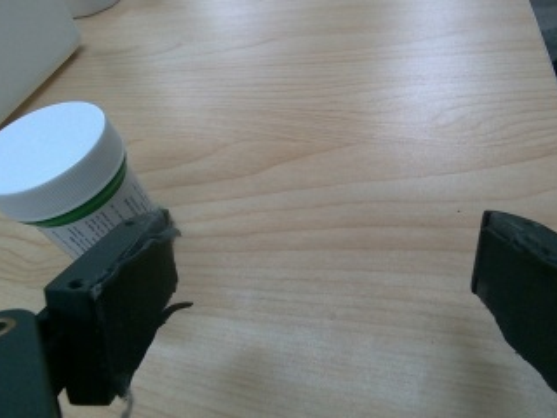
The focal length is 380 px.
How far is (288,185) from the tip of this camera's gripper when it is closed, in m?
0.05

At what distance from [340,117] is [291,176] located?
4.2cm

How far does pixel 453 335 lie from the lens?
10.5cm

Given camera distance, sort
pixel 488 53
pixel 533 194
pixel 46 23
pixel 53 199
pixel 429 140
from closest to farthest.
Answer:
1. pixel 53 199
2. pixel 533 194
3. pixel 429 140
4. pixel 488 53
5. pixel 46 23

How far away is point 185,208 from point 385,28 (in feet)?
0.52

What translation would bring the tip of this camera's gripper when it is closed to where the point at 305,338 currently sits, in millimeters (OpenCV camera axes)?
(-5, 33, 1)

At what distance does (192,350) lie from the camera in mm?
118

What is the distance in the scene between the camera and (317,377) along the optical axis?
0.11m

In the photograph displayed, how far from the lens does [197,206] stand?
15.7 centimetres

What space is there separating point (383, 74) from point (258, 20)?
0.11 metres

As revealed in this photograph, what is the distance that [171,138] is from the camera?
19.0 centimetres

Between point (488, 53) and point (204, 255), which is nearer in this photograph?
point (204, 255)

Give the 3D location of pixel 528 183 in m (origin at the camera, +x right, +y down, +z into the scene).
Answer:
(0.090, -0.009, 0.132)

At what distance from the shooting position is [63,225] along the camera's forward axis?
11.0 centimetres

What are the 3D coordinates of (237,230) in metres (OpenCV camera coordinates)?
(-0.015, 0.008, 0.145)

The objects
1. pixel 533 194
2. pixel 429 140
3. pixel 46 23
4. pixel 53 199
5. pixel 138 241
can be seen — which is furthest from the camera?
pixel 46 23

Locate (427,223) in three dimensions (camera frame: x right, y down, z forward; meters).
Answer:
(0.052, 0.005, 0.130)

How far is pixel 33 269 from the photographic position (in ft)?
0.50

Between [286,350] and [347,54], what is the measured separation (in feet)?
0.54

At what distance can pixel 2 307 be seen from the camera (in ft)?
0.47

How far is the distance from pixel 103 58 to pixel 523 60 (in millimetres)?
256

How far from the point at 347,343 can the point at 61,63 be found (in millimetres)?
258

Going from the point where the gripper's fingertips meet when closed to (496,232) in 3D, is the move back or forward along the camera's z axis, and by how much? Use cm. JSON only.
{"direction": "back", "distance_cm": 3.3}

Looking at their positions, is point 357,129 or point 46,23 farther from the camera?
point 46,23

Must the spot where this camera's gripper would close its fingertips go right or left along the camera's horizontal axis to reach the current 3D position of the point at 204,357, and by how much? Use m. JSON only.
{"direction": "left", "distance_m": 0.036}

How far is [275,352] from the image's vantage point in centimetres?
11.3

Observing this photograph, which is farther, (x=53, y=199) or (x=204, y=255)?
(x=204, y=255)
